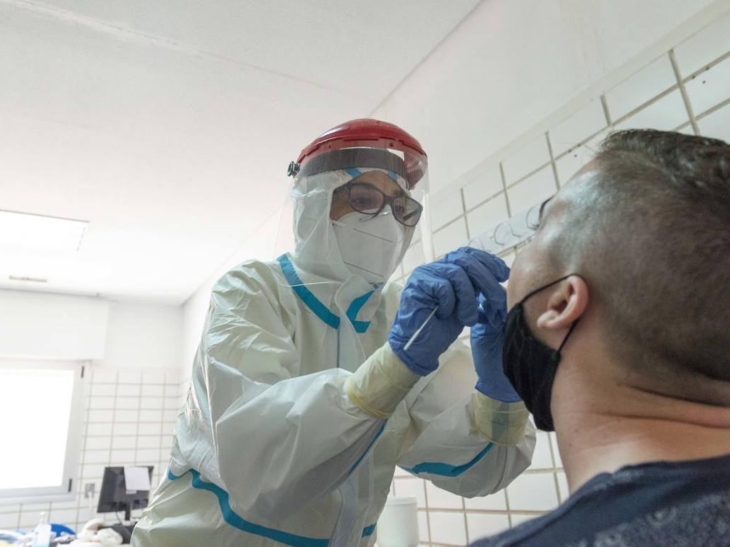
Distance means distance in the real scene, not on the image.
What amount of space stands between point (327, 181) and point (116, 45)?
4.41ft

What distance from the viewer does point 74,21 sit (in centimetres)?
195

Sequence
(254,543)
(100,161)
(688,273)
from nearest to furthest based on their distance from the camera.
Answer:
1. (688,273)
2. (254,543)
3. (100,161)

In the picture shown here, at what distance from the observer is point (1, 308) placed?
14.6 feet

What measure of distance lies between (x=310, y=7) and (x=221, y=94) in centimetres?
64

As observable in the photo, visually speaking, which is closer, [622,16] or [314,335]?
[314,335]

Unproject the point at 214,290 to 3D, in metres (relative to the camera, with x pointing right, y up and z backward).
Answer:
(-0.32, -0.04, -1.16)

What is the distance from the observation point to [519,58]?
69.3 inches

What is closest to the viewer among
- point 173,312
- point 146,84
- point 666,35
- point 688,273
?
point 688,273

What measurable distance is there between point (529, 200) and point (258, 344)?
976mm

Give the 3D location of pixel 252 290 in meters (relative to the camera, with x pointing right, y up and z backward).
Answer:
(-0.23, -0.03, -1.15)

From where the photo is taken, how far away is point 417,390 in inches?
50.4

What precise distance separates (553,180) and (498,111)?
388 mm

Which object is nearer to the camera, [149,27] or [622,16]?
[622,16]

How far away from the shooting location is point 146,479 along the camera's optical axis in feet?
13.0

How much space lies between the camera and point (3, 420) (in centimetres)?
448

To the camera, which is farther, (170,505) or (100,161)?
(100,161)

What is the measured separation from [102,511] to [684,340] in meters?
4.16

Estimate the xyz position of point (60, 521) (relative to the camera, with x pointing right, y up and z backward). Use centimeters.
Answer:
(-242, -197, -431)

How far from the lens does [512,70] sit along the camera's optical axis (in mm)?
1788

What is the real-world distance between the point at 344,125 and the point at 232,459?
2.59ft

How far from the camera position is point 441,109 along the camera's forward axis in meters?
2.11

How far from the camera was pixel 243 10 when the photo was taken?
1.93m
